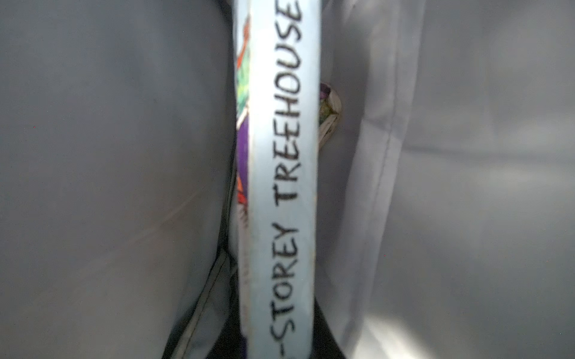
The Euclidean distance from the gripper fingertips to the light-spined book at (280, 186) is 0.063 meters.
